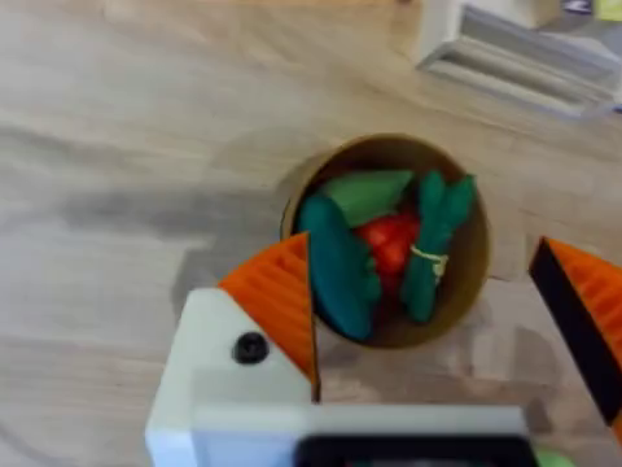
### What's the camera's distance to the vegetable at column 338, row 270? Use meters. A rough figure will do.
about 0.28 m

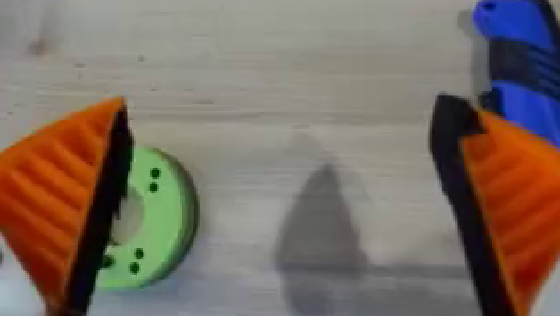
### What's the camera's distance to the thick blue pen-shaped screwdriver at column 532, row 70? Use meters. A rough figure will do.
about 0.35 m

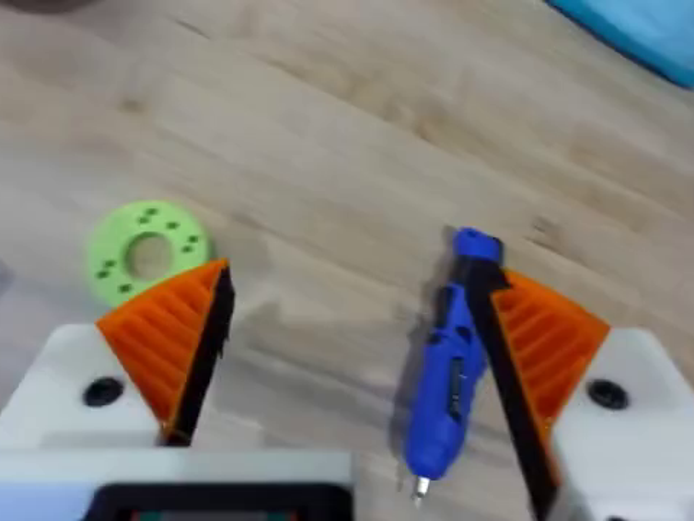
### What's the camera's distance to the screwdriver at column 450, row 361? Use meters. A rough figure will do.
about 0.42 m

